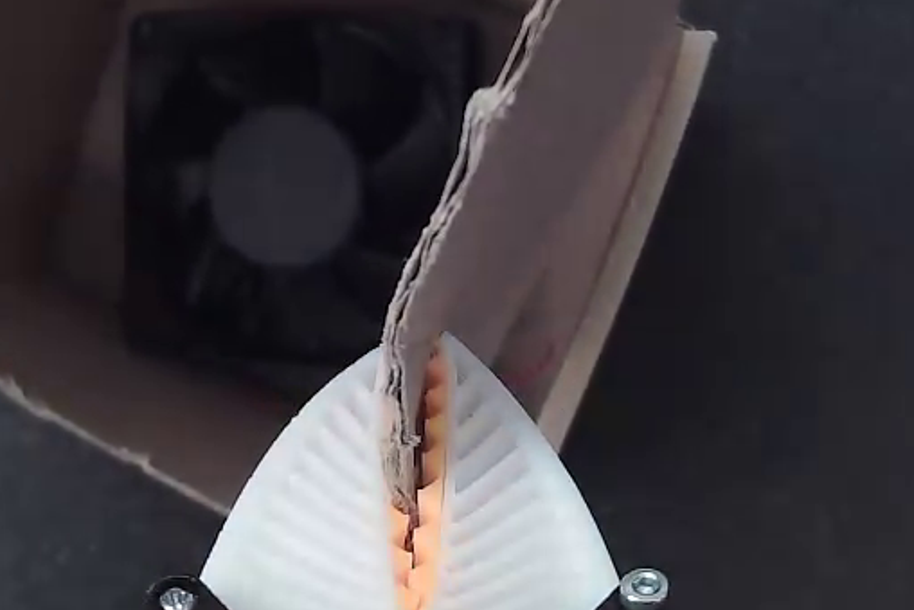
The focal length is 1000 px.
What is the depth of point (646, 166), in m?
0.180
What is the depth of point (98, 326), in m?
0.273
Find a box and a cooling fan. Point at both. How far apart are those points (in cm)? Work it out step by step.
Box: pixel (9, 99), depth ≈ 25.2 cm
Cooling fan: pixel (283, 179), depth ≈ 25.1 cm
Gap across the image ≈ 8.0 cm
Depth gap = 25.2 - 25.1 = 0.1 cm
Distance = √(gap across the image² + depth gap²) = √(8.0² + 0.1²) = 8.0 cm
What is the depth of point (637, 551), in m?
0.264
